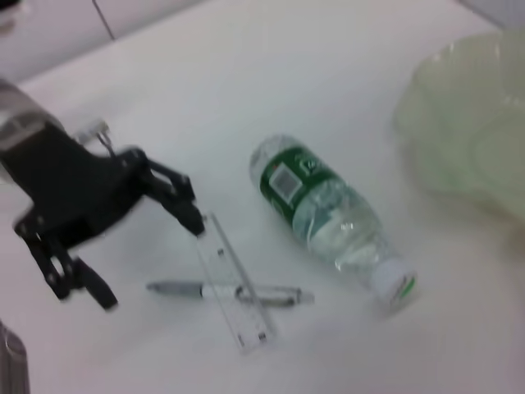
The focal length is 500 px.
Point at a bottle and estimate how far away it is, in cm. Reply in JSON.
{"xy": [332, 221], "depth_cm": 37.9}
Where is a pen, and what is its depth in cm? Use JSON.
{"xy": [272, 295], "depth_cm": 40.8}
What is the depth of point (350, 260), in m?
0.37
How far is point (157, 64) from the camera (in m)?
0.69
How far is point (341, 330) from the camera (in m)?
0.38
